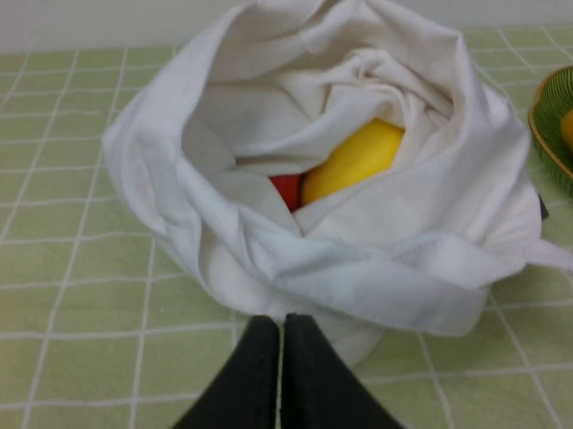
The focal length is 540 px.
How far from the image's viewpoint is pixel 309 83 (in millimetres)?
299

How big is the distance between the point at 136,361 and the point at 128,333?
0.017 metres

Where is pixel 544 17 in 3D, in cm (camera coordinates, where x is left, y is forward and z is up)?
(-27.4, 58.8, 21.0)

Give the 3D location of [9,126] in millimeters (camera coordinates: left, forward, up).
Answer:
(212, 409, 68)

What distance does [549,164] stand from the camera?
1.168 ft

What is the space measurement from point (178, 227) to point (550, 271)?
0.692ft

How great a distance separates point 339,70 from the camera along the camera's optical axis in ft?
0.971

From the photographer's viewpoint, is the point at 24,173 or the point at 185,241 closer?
the point at 185,241

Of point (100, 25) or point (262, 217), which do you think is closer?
point (262, 217)

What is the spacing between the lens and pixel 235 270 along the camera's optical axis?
223 millimetres

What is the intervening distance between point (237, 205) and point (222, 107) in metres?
0.090

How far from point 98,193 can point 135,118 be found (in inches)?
5.48

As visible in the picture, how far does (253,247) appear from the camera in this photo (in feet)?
0.656

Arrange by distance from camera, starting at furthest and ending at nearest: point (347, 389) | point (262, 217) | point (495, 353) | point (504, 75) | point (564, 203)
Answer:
1. point (504, 75)
2. point (564, 203)
3. point (495, 353)
4. point (262, 217)
5. point (347, 389)

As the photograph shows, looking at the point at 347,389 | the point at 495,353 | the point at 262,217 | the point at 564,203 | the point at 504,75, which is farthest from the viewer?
the point at 504,75

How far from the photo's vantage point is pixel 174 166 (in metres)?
0.214

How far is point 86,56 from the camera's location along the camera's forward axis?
0.494 m

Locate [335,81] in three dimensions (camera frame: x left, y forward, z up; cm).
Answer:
(-2.7, 29.8, 7.3)

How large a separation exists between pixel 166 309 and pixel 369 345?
106 mm

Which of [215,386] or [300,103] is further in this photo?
[300,103]

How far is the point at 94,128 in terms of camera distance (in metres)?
0.408

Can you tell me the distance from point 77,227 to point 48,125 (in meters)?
0.125

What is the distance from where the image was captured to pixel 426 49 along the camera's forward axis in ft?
0.902
